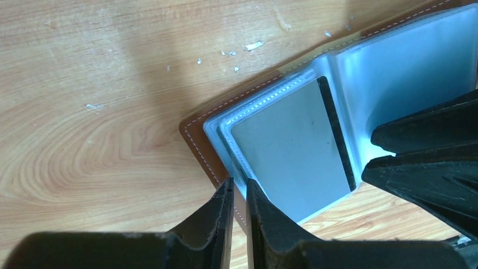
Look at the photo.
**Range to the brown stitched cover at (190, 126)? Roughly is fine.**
5 inches

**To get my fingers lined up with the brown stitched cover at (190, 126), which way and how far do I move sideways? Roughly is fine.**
left 1 inch

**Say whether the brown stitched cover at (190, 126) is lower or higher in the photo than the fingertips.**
higher

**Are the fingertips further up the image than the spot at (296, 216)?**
yes

